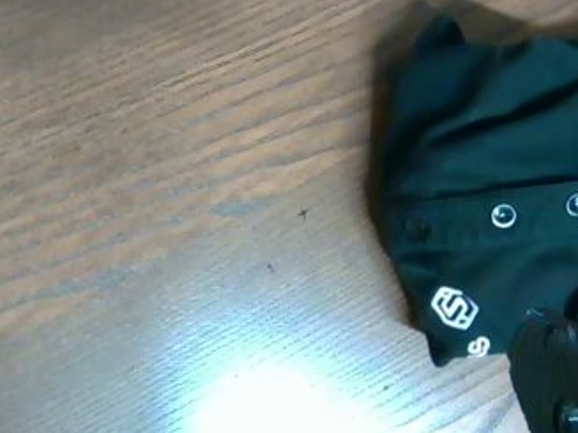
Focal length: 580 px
What advance is still needed to bring the fingertips level with the olive-grey garment located at (x=559, y=149)? Approx. 22.1 cm
Is the olive-grey garment located at (x=559, y=149) found on the right side of the jaws from the camera's view? Yes
How far left/right must the TCP travel to sit in line with the small white logo located at (x=453, y=304)? 11.9 cm to the right
Does the TCP fall short of the small white logo located at (x=453, y=304) after 11 cm along its heading? Yes
